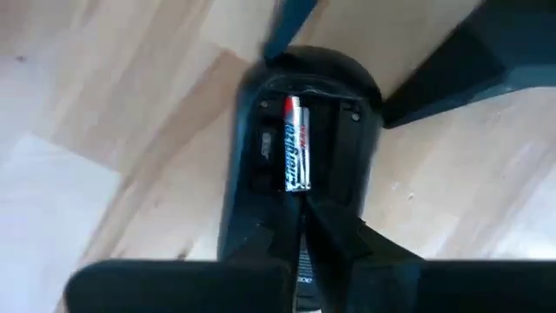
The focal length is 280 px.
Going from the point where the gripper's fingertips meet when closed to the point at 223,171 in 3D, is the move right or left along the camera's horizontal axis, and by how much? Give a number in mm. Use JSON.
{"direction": "left", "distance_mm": 35}

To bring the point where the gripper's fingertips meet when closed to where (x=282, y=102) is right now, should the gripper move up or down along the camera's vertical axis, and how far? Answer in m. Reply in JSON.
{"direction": "up", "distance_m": 0.039}

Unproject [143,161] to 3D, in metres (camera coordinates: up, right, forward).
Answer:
(-0.002, -0.058, 0.123)

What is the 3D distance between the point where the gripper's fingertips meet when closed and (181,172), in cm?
5.7

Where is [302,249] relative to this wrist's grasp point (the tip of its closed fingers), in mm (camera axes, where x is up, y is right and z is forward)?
(-13, -2, -13)

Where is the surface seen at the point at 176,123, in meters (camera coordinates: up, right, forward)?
(0.015, -0.043, 0.122)

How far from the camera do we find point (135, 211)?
127 mm

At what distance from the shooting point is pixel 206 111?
123 millimetres

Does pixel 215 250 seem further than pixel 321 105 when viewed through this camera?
Yes

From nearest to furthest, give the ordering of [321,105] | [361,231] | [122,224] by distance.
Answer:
[361,231], [321,105], [122,224]

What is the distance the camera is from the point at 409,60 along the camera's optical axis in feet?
0.432

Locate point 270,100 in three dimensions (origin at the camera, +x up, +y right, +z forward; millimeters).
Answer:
(21, -2, 103)

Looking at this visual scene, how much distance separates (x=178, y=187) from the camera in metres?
0.128

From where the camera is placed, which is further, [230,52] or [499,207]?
[499,207]

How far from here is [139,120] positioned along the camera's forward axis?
0.390 feet

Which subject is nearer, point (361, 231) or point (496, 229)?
point (361, 231)

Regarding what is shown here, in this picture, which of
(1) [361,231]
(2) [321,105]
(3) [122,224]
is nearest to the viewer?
(1) [361,231]

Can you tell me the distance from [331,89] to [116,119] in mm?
88

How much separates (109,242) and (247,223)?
0.223ft

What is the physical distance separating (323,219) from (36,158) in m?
0.120

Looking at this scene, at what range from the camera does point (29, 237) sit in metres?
0.122

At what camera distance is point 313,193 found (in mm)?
103

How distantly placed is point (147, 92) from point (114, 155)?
0.100ft

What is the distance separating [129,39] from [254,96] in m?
0.057

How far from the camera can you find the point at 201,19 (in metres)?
0.115

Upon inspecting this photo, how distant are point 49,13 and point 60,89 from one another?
0.028 meters

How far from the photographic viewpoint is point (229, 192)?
0.376ft
